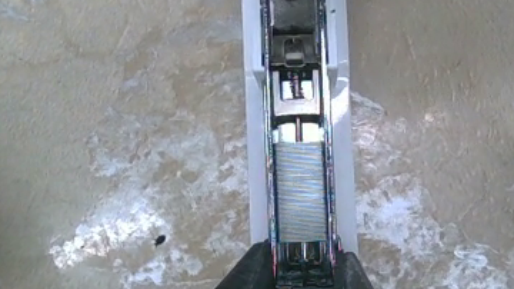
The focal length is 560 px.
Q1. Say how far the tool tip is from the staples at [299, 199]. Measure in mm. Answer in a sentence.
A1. The distance separating the staples at [299, 199] from the fingertips is 19 mm.

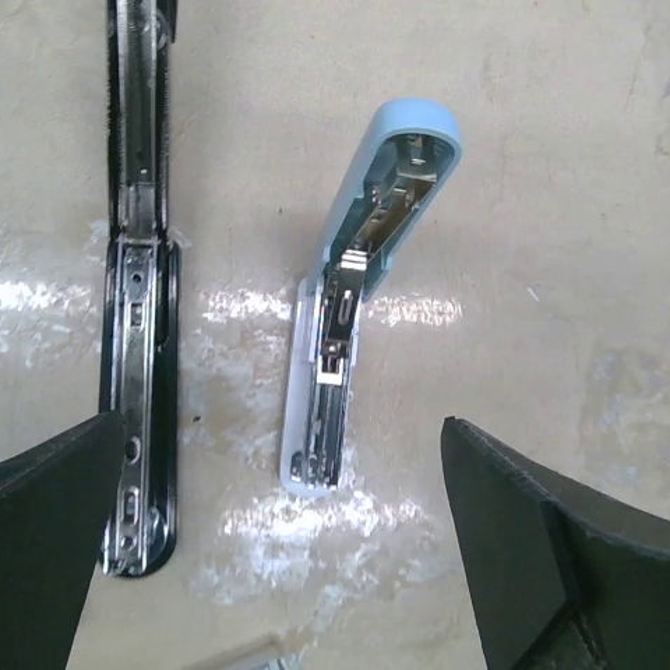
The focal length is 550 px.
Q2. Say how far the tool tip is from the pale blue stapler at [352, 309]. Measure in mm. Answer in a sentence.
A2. The distance separating the pale blue stapler at [352, 309] from the fingertips is 93 mm.

